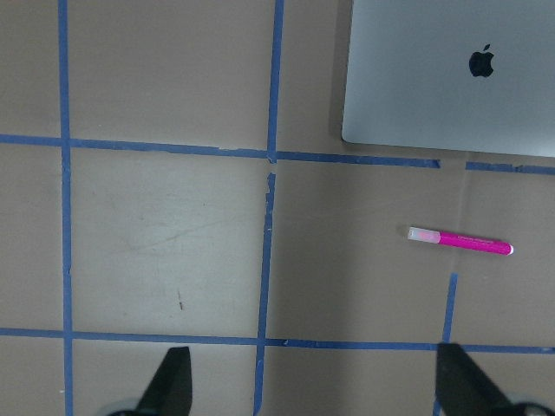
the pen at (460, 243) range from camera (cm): 49
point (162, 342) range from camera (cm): 51
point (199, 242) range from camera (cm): 49
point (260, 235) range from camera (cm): 49
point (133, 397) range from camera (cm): 52
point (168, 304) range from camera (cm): 50
